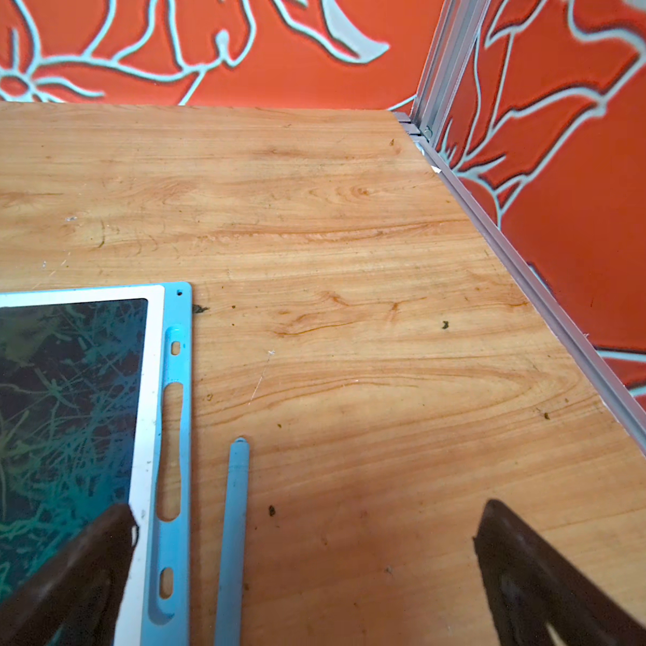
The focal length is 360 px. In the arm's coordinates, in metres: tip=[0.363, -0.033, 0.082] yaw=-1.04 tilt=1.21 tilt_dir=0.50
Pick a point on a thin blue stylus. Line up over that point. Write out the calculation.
Thin blue stylus: at (232, 550)
Going straight down, the gripper lands at: (294, 573)
Error right in the picture ≈ -0.025 m
Error up in the picture ≈ 0.007 m
Picture right, in the arm's axes = (cos(yaw), sin(yaw)) = (cos(-1.04), sin(-1.04)) = (0.506, -0.862)
Picture up, in the arm's axes = (-sin(yaw), cos(yaw)) = (0.862, 0.506)
Move = error right × picture right + error up × picture up = -0.025 × (0.506, -0.862) + 0.007 × (0.862, 0.506) = (-0.007, 0.025) m
Goal = tip + move = (0.363, -0.033) + (-0.007, 0.025) = (0.356, -0.008) m
Length of the move = √((-0.007)² + 0.025²) = 0.026 m
Lined up before moving (within 0.02 m)? 0.026 ≥ 0.02, so no
